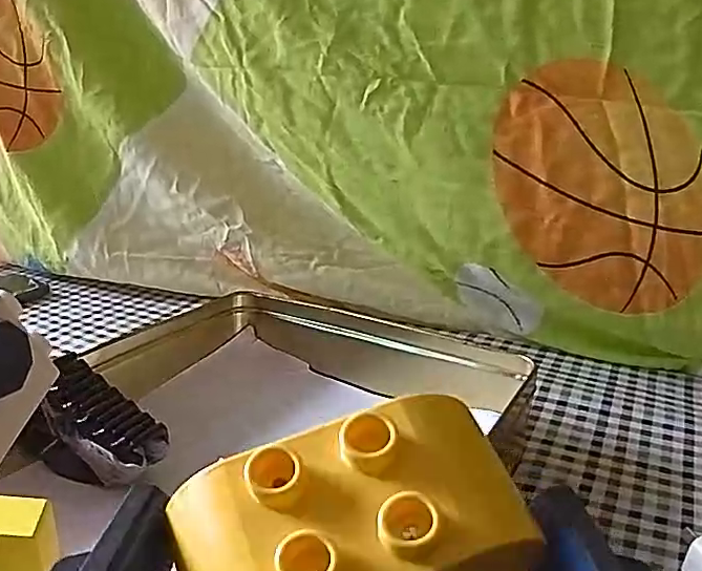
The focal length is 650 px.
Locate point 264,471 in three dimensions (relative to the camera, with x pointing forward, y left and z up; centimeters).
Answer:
(9.6, 1.3, -2.9)

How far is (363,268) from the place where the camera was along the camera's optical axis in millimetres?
486

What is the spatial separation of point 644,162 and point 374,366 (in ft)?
0.693

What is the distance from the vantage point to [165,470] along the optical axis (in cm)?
28.5

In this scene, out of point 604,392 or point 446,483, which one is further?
point 604,392

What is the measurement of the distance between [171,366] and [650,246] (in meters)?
0.303

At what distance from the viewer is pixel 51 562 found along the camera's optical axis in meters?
0.202

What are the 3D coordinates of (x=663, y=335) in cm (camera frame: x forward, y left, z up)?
(39.9, -21.1, -3.1)

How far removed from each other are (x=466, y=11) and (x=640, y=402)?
27.3 cm

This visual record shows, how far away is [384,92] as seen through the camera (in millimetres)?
415

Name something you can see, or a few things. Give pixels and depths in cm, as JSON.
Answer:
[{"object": "tin", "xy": [447, 366], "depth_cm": 35.1}, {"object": "small yellow cube", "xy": [8, 542], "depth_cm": 18.9}]

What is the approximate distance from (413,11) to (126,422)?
30.3cm

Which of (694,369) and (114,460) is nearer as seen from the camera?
(114,460)

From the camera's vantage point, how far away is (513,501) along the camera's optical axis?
96mm

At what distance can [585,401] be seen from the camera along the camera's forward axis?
381 millimetres

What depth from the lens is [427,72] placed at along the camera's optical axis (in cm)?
40.1

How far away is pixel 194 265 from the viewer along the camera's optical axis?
52.9 cm

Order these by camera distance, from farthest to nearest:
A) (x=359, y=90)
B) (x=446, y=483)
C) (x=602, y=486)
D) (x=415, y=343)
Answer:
(x=359, y=90), (x=415, y=343), (x=602, y=486), (x=446, y=483)
